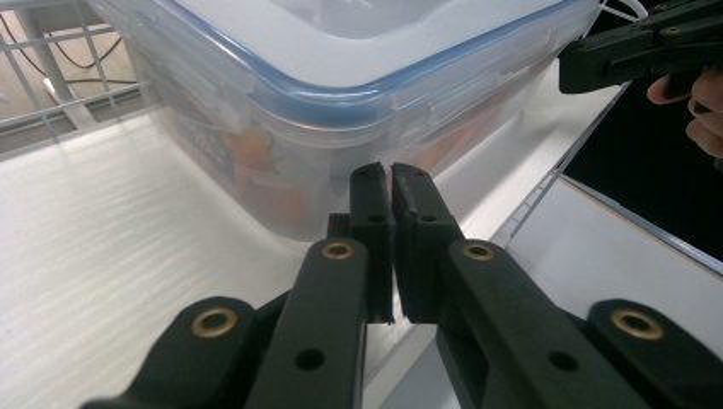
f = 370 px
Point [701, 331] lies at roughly 15.4 in from the camera.
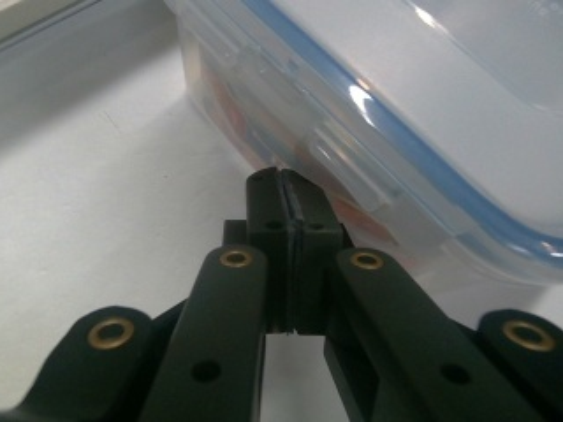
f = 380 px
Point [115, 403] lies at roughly 1.9 in from the camera.
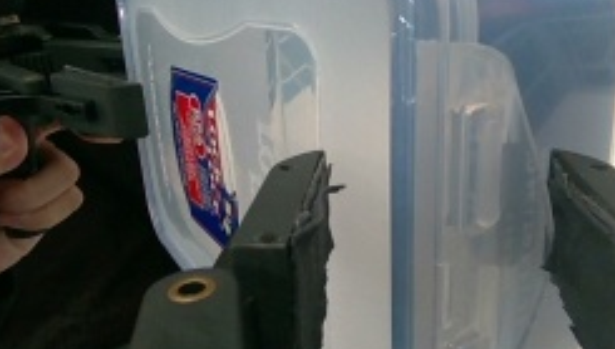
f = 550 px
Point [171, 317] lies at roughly 2.6 in from the camera.
